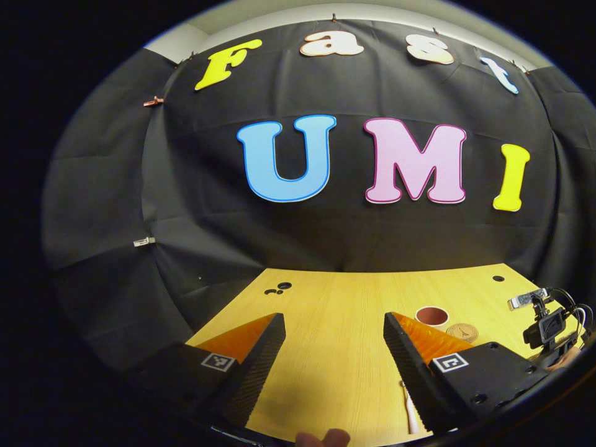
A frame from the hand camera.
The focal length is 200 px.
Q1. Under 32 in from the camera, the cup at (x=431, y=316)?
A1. yes

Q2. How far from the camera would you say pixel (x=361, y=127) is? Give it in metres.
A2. 0.516 m

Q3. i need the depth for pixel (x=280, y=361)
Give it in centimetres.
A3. 33.3 cm

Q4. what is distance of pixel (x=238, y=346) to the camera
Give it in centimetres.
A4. 9.4 cm

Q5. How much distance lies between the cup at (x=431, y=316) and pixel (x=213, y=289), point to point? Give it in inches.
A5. 30.6 in

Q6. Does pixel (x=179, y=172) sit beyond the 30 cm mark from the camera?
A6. yes

